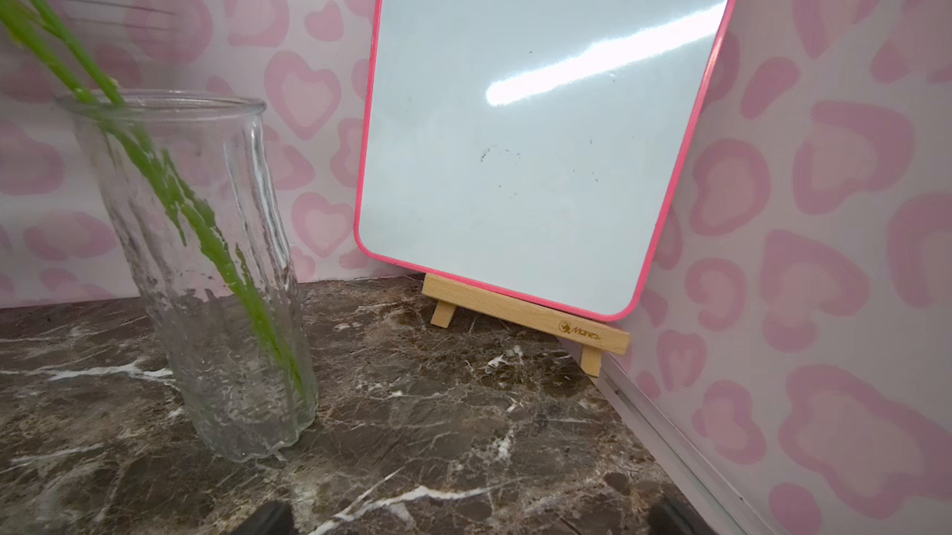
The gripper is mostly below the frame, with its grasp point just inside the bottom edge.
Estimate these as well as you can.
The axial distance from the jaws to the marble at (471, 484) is 106 mm.
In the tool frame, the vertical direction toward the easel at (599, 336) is down.
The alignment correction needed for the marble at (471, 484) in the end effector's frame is 3 mm to the right and 114 mm down.
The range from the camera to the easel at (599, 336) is 327 mm.
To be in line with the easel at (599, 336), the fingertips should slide 116 mm to the right.
